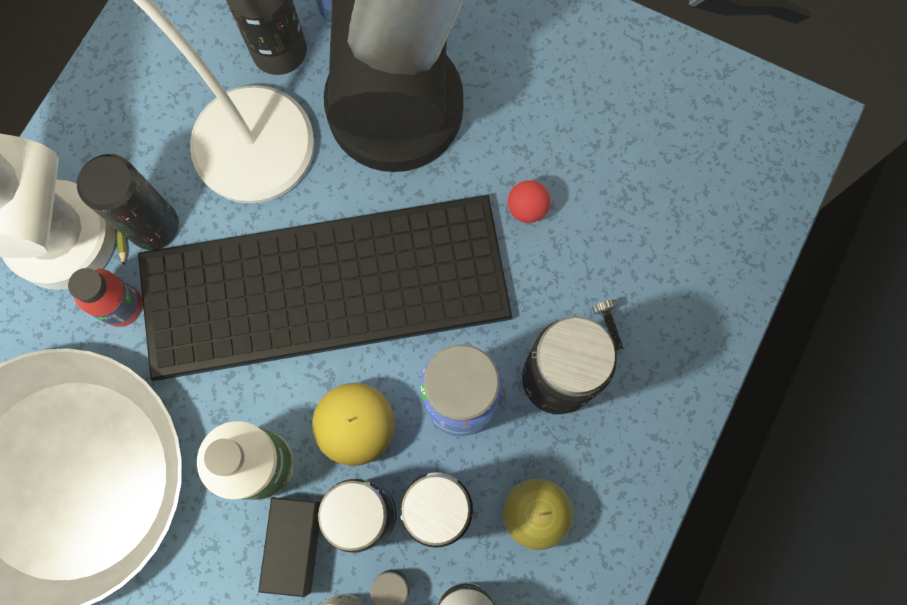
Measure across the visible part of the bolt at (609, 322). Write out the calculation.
Physical size: about 5.1 cm
Edges: (602, 301), (619, 350)
Size in pixels = sqrt((619 - 602)^2 + (350 - 301)^2) = 52 px
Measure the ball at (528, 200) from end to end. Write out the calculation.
Physical size: about 4.1 cm
Edges: (519, 182), (538, 220)
Size in pixels = sqrt((538 - 519)^2 + (220 - 182)^2) = 42 px
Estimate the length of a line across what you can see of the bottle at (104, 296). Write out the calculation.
Physical size: about 4.2 cm
Edges: (93, 316), (116, 275)
Size in pixels = sqrt((116 - 93)^2 + (316 - 275)^2) = 47 px
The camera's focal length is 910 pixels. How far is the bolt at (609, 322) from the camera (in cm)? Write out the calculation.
Distance from the camera = focal length * physical size / size in pixels = 910 * 5.1 / 52 = 89.2 cm
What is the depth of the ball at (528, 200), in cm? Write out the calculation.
Distance from the camera = focal length * physical size / size in pixels = 910 * 4.1 / 42 = 88.8 cm
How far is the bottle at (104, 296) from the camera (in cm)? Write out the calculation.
Distance from the camera = focal length * physical size / size in pixels = 910 * 4.2 / 47 = 81.3 cm
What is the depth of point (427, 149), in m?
0.912
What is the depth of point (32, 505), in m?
0.865
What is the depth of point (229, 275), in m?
0.901
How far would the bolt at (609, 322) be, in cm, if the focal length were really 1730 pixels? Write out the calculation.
Distance from the camera = focal length * physical size / size in pixels = 1730 * 5.1 / 52 = 169.7 cm
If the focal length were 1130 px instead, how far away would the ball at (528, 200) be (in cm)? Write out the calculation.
Distance from the camera = focal length * physical size / size in pixels = 1130 * 4.1 / 42 = 110.3 cm
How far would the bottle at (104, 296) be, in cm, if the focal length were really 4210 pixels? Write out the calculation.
Distance from the camera = focal length * physical size / size in pixels = 4210 * 4.2 / 47 = 376.2 cm
